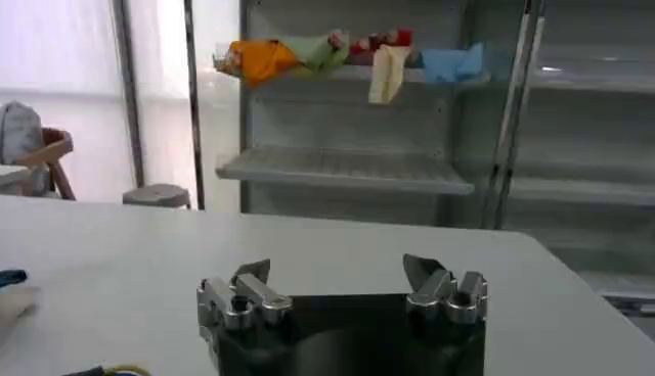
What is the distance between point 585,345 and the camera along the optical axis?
352 millimetres

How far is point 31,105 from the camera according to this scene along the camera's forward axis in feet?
6.011

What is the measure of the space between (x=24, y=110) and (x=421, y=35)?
174.1cm

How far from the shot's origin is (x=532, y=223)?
4.762 feet

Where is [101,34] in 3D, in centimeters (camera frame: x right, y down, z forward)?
(-115.2, -80.4, 168.0)

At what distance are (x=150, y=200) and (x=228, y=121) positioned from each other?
51.9 centimetres

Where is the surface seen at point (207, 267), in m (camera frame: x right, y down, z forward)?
(-0.171, 0.100, 0.464)

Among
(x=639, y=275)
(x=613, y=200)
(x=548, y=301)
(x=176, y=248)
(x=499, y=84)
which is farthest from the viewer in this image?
(x=639, y=275)

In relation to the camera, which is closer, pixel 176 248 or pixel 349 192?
pixel 176 248

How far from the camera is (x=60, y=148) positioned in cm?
144.8

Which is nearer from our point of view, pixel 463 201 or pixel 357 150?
pixel 463 201

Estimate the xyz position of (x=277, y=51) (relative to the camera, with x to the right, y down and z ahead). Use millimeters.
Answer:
(-167, -446, 1055)

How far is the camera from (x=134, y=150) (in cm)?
183.2

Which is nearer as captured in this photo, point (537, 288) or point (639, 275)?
point (537, 288)

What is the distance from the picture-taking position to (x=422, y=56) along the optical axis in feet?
3.477

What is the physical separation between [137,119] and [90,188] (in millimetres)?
546

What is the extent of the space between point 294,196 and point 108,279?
115.8cm

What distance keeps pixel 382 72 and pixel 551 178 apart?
78.0 cm

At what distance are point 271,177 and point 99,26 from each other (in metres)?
1.315

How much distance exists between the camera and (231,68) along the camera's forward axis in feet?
3.534

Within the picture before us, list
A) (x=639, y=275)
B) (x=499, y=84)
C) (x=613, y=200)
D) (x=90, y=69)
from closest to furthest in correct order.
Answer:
(x=499, y=84)
(x=613, y=200)
(x=639, y=275)
(x=90, y=69)

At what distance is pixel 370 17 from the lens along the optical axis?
1.365m

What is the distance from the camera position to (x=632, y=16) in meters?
1.160
